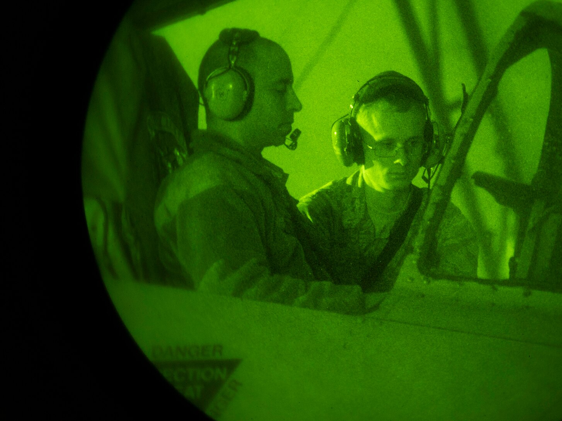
Tell me the distance from the viewpoint to the eyeglasses. No need to be exact.
5 ft from the camera.
Estimate depth: the aviation headset at <372, 94>. No need to be exact.
Roughly 5 ft from the viewpoint.
So how far away from us is the warning placard in this picture? No need to be exact.
About 5 ft.
Is the width of the aviation headset at <372, 94> above 0.9 ft? (yes/no)
no
How far apart, point to point, are the man wearing headset at <243, 189> and the aviation headset at <372, 94>? No need to be exact.
It's about 1 ft.
